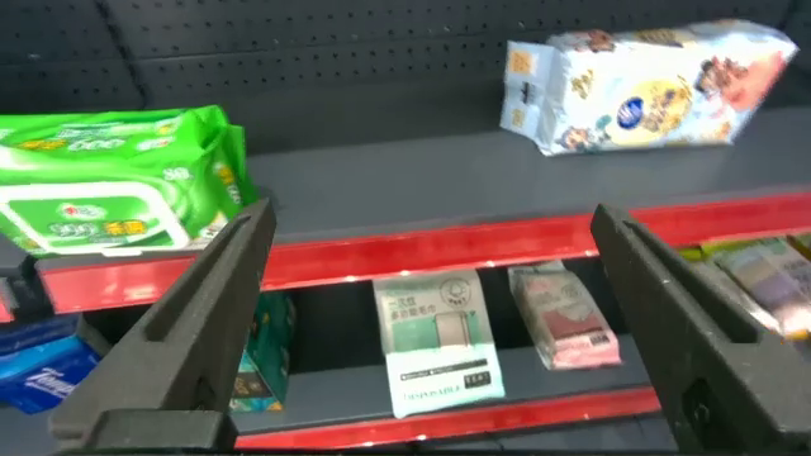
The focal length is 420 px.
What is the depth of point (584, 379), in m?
0.670
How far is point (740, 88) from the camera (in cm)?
38.2
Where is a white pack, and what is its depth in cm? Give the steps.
Pixel: (646, 88)
Endpoints: (644, 31), (653, 146)
Span in the image = √((653 - 644)² + (146 - 31)²) = 115 px
Actual span ≈ 10.9 cm
Distance from the camera = focal length × actual span / span in the image = 420 × 10.9 / 115 = 39.8 cm
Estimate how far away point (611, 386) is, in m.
0.663
